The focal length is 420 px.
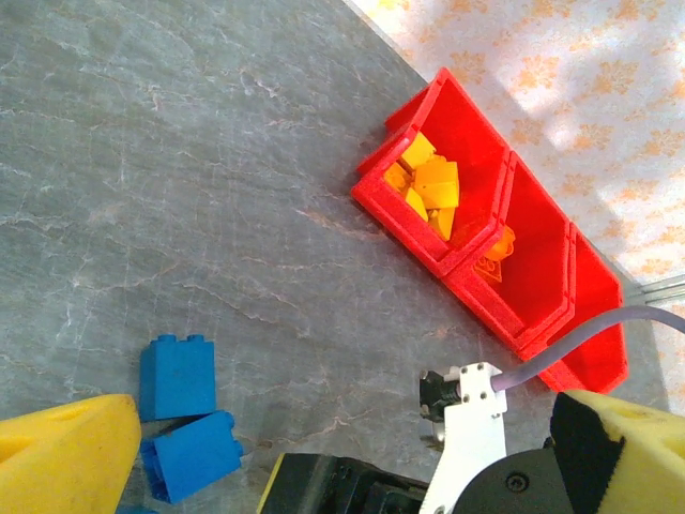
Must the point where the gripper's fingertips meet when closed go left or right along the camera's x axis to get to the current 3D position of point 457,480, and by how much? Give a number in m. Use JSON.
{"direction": "right", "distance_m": 0.055}

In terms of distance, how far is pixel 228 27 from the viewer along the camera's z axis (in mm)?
374

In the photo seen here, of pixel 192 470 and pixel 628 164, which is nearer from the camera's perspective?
pixel 192 470

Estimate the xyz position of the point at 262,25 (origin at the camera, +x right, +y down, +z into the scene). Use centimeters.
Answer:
(-7.2, -22.5, 40.4)

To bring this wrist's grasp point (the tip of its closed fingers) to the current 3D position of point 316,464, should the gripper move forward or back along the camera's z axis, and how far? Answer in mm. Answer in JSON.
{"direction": "forward", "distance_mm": 113}

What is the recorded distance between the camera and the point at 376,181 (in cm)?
35.5

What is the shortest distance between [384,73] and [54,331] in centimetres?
44.4

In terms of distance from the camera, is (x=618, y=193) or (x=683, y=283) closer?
(x=618, y=193)

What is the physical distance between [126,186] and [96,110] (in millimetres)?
56

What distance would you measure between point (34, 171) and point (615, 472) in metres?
0.292

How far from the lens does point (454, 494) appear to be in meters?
0.192

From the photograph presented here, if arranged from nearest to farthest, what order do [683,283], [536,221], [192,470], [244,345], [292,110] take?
1. [192,470]
2. [244,345]
3. [292,110]
4. [536,221]
5. [683,283]

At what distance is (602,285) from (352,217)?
362mm

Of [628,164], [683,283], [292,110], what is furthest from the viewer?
[683,283]

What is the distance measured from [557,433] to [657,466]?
0.097 feet

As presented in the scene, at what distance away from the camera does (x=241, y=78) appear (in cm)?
36.3

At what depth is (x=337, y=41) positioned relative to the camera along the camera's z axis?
473mm

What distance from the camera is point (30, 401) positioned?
0.205 metres

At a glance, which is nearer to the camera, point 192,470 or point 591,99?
point 192,470

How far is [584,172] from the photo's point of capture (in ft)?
2.202

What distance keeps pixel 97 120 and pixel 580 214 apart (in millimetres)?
753

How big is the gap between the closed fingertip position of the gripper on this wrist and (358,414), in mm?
241

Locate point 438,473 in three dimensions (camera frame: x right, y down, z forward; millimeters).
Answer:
(47, 100, 194)

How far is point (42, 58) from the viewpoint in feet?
0.866

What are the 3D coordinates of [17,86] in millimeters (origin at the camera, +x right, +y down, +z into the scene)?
(-191, -103, 250)

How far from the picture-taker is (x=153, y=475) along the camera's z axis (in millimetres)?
214

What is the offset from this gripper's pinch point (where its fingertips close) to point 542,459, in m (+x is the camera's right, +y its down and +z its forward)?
(0.060, 0.026, 0.032)
